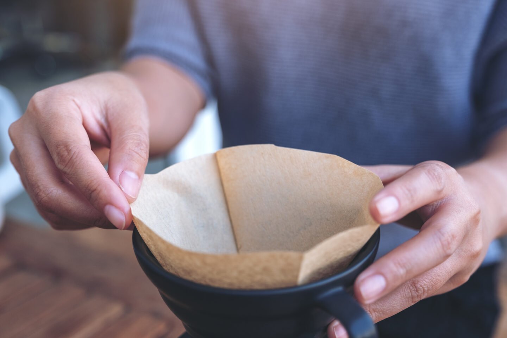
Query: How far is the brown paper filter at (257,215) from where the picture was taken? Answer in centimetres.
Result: about 31 centimetres
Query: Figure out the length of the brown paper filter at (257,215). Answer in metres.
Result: about 0.12 metres
